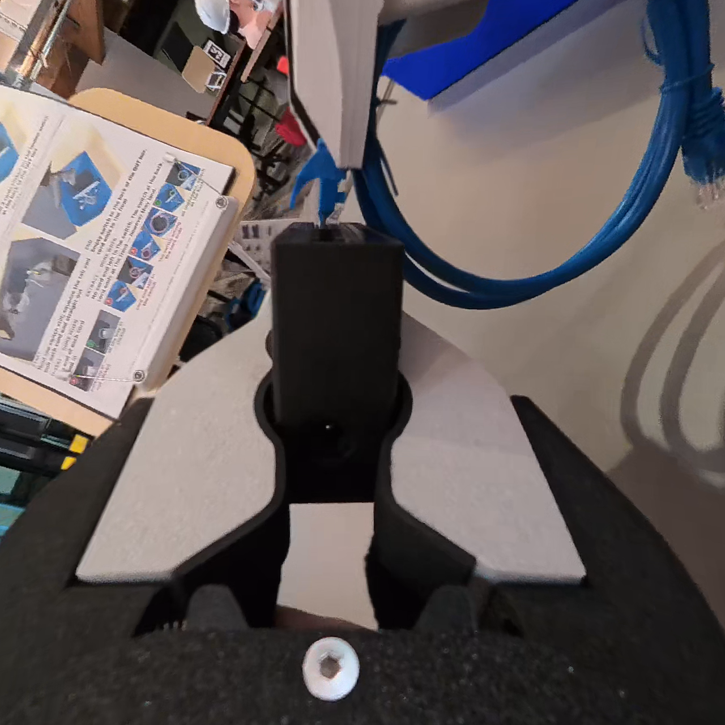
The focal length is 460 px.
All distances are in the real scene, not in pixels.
Going straight from the point at column 192, row 462 to the point at column 196, row 68 covers 4.8 m.
Looking through the camera, the point at column 172, row 340 is about 0.4 m away.
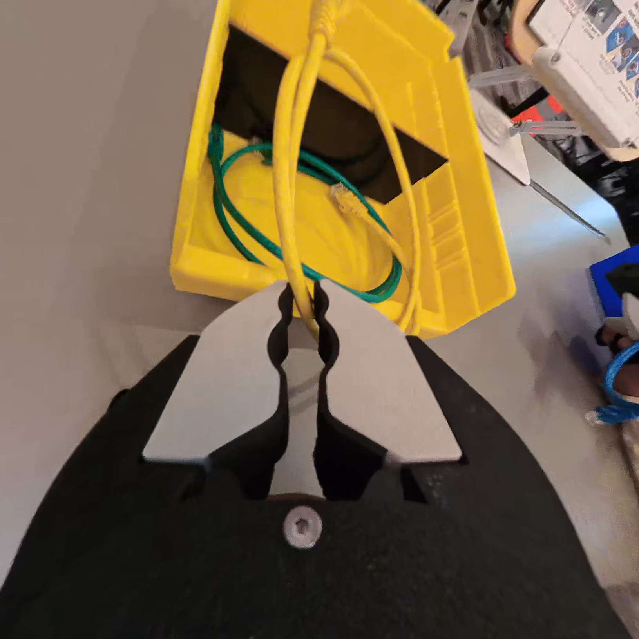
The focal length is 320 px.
Going straight from the point at column 11, row 61 to the point at column 571, row 212 covers 0.9 m.
Looking through the camera, the point at column 298, row 358 is about 0.2 m away.
